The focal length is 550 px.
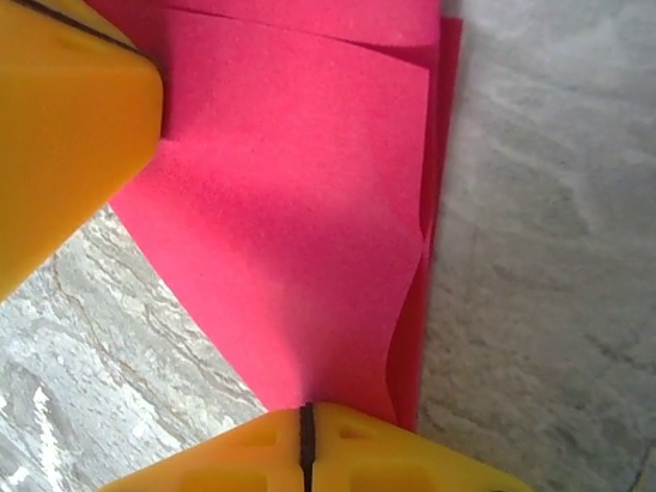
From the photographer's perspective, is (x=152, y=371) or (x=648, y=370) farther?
(x=152, y=371)

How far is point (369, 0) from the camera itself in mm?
60

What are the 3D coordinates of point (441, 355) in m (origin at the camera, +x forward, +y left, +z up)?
(0.077, -0.016, -0.015)

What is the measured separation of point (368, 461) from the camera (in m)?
0.073

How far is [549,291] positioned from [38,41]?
0.218 ft

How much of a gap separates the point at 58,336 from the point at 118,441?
0.103 feet

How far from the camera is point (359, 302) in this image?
7.8 centimetres

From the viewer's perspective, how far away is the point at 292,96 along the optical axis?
0.069m

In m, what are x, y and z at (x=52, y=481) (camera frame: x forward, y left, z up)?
(0.176, 0.090, -0.077)

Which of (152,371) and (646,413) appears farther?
(152,371)

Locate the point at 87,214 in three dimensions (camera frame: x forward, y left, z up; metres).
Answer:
(0.074, 0.033, 0.004)

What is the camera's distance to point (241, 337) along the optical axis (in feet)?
0.310

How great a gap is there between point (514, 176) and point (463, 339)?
0.024 meters

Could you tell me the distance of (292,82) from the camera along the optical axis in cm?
6.9

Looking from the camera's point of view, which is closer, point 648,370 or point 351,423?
point 648,370

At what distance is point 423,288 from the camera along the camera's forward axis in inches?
2.86

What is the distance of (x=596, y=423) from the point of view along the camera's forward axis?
0.069m

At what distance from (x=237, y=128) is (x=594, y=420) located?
5.9 cm

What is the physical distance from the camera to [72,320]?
12.6 centimetres

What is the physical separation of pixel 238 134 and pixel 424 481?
52mm

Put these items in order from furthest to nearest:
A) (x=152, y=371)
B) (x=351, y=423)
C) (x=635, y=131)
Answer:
(x=152, y=371)
(x=351, y=423)
(x=635, y=131)

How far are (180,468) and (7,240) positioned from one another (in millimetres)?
36

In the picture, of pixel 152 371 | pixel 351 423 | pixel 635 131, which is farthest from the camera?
pixel 152 371
